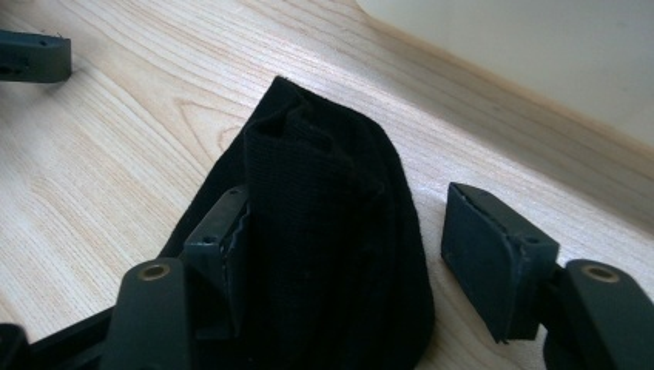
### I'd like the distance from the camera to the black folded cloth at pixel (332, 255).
The depth is 0.082 m.

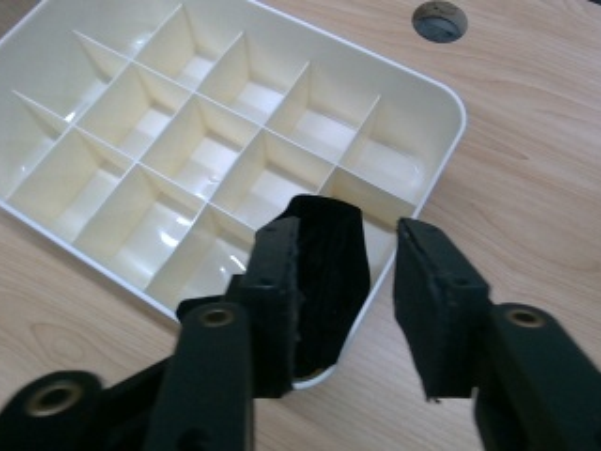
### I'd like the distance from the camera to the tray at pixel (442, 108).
The depth is 0.252 m.

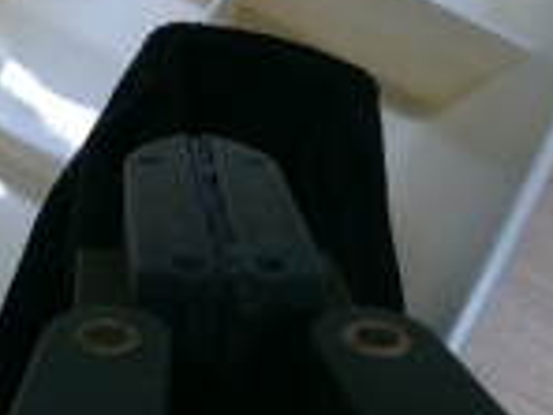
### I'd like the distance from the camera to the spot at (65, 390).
The depth is 0.063 m.

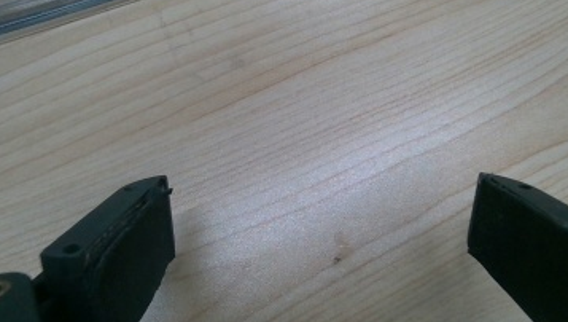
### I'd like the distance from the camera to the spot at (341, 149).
The depth is 0.122 m.

